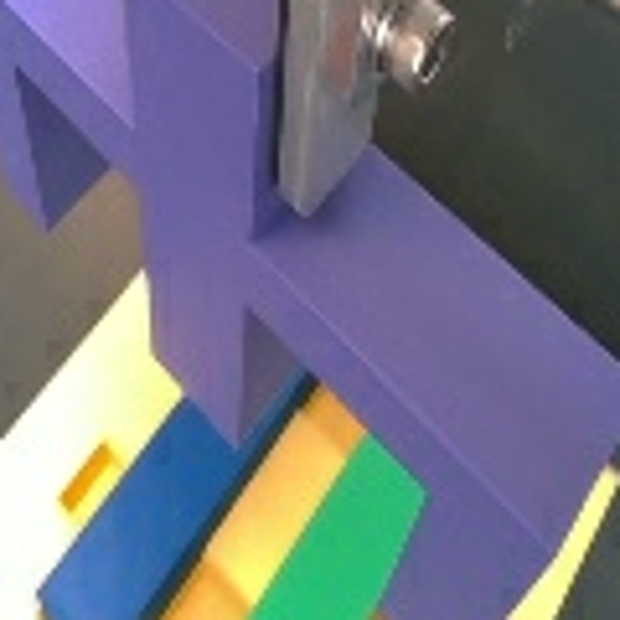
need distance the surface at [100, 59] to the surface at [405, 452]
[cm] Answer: 8.1 cm.
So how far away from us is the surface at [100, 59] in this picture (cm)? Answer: 15.6 cm.
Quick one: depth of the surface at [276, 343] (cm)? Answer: 18.1 cm.
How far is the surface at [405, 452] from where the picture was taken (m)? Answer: 0.142 m.
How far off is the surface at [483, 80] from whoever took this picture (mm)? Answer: 439 mm.
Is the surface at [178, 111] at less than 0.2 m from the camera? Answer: Yes.
